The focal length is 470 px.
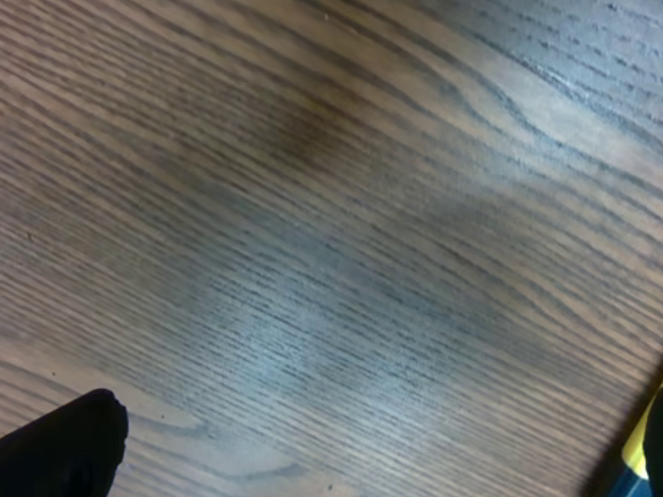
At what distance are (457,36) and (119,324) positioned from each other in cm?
15.1

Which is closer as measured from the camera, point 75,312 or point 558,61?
point 558,61

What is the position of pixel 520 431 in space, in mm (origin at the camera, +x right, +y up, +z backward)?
(69, -67, -165)

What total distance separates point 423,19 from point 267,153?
0.06 m

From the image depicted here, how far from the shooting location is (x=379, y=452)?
7.03 inches

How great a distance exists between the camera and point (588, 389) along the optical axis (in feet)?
0.51

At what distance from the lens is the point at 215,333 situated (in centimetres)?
17.3

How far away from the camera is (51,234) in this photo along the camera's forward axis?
6.71 inches

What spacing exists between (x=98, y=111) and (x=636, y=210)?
16.9 cm

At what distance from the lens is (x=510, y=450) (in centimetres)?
16.9

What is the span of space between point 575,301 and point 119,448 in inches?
5.27

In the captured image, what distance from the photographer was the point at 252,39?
0.452 feet

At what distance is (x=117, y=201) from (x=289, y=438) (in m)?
0.11

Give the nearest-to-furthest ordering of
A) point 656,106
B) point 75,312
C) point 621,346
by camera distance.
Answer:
point 656,106, point 621,346, point 75,312

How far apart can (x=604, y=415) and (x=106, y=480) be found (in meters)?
0.15

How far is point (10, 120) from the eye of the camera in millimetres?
159

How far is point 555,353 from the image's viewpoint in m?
0.15

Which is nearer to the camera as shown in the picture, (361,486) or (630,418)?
(630,418)

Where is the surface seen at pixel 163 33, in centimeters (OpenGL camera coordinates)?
(-4.9, 6.3, -14.2)

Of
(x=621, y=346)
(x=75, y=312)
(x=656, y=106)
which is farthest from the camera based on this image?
(x=75, y=312)

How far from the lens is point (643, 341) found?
0.15 meters

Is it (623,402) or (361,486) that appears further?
(361,486)

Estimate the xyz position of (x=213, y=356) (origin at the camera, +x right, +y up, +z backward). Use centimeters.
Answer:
(-4.3, -4.0, -17.6)
